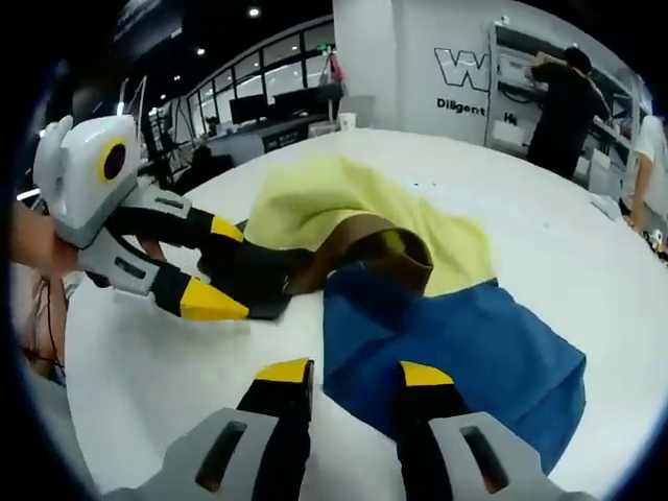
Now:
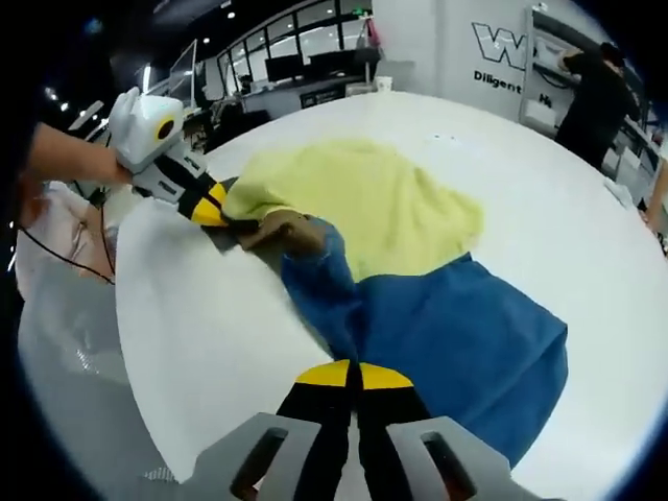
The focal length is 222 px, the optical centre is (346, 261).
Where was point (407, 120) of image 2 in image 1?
[377, 163]
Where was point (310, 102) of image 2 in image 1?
[273, 145]
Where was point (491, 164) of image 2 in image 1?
[490, 215]
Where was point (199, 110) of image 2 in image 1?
[145, 160]
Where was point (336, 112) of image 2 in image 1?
[294, 158]
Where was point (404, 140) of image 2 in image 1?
hidden
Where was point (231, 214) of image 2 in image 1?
moved
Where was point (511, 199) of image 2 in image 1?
[528, 270]
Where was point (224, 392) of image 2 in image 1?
out of view
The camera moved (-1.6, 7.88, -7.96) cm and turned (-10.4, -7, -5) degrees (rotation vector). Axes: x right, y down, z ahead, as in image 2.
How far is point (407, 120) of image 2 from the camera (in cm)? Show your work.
In image 1: (377, 163)
Lens distortion: too large to triangulate
Estimated depth ≈ 43.5 cm
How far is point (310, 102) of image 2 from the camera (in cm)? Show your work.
In image 1: (273, 145)
Lens distortion: too large to triangulate
Estimated depth ≈ 171.0 cm
